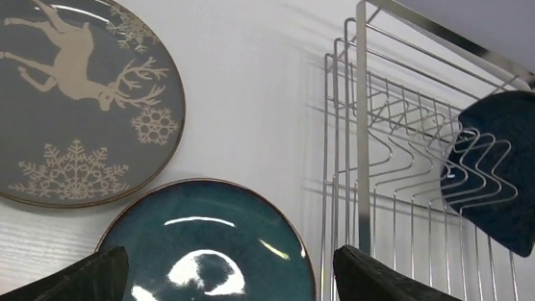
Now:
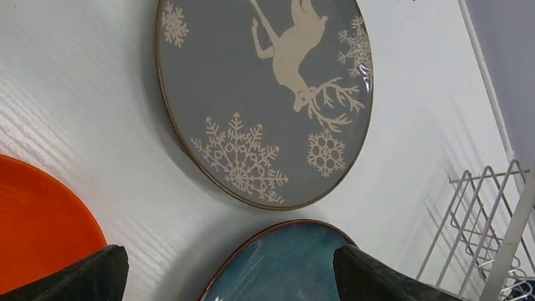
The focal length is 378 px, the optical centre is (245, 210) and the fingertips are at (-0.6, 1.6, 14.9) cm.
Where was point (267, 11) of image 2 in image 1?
[28, 54]
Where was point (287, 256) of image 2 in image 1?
[162, 225]
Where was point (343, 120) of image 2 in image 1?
[157, 90]
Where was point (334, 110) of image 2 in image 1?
[143, 88]
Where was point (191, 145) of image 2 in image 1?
[10, 191]
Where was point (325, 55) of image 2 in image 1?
[106, 51]
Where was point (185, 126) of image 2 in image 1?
out of view
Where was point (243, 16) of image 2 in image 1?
[8, 71]
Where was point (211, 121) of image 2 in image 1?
[25, 163]
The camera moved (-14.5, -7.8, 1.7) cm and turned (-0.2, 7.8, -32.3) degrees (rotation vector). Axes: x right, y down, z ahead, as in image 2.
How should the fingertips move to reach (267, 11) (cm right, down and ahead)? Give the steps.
Same point in image 1: (28, 54)
Lens distortion: small
Corrected for the turn = (28, 54) rotated by (0.2, -7.8, 32.3) degrees = (87, -72)
Disparity in x = 87 - 267 = -180 px
Pixels from centre = 87 - 245 = -158 px
Depth = (focal length * move right - pixels from centre * move ahead) / disparity = (378 * (-14.5) - (-158) * 1.7) / (-180) = (-5481 - (-268.6)) / (-180) = -5212.4 / (-180) = 29.0 cm
Right of the camera ~ 1.8 cm
Down from the camera ~ -15.5 cm
From the fingertips = (right, down, depth) - fingertips = (1.8, -15.5, 29.0) - (-0.6, 1.6, 14.9) = (2.4, -17.1, 14.1) cm
Between the fingers? no
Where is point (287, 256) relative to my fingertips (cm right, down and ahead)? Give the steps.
Same point in image 1: (162, 225)
Lens distortion: small
Corrected for the turn = (162, 225) rotated by (0.2, -7.8, 32.3) degrees = (114, 161)
Disparity in x = 114 - 287 = -173 px
Pixels from centre = 114 - 245 = -131 px
Depth = (focal length * move right - pixels from centre * move ahead) / disparity = (378 * (-14.5) - (-131) * 1.7) / (-173) = (-5481 - (-222.7)) / (-173) = -5258.3 / (-173) = 30.4 cm
Right of the camera = (x - centre x) * depth / focal length = (287 - 245) * 30.4 / 378 = 3.4 cm
Down from the camera = (y - centre y) * depth / focal length = (256 - 210) * 30.4 / 378 = 3.7 cm
From the fingertips = (right, down, depth) - fingertips = (3.4, 3.7, 30.4) - (-0.6, 1.6, 14.9) = (4.0, 2.1, 15.5) cm
Between the fingers? no
